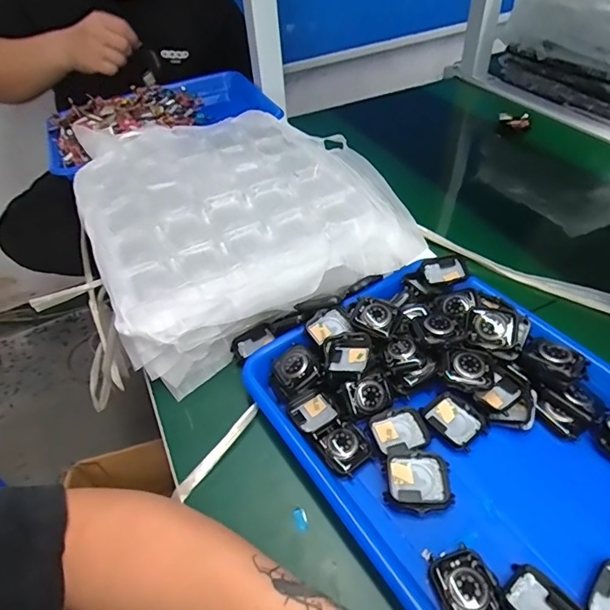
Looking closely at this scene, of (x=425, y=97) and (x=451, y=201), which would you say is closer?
(x=425, y=97)

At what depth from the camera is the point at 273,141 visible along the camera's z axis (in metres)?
0.568

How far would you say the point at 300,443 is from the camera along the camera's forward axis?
0.357 meters

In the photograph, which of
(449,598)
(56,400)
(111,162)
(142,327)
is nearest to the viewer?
(449,598)

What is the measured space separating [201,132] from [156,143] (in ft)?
0.200

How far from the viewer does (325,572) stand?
1.017 feet

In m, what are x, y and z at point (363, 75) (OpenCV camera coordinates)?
(0.190, -0.749, 1.470)

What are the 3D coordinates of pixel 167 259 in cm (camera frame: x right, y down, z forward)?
(-13.2, -4.4, 43.0)

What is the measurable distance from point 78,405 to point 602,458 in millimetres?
1324

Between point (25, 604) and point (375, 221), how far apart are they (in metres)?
0.392

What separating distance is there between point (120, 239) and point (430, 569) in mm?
400

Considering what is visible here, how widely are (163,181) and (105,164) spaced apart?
4.38 inches

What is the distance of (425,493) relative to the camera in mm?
321

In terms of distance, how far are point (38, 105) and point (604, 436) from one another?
121.4cm

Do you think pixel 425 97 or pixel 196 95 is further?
pixel 425 97

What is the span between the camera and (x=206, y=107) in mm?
784

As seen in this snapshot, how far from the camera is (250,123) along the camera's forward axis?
0.596 meters

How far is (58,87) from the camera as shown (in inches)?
37.89

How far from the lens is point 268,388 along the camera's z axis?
0.409m

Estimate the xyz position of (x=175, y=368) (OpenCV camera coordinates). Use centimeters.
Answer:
(-11.7, 5.7, 40.7)

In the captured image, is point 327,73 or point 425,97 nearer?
point 425,97

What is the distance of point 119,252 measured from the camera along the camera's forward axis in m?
0.444

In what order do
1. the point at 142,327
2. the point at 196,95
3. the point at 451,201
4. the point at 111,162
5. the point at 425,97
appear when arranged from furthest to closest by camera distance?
the point at 451,201
the point at 425,97
the point at 196,95
the point at 111,162
the point at 142,327
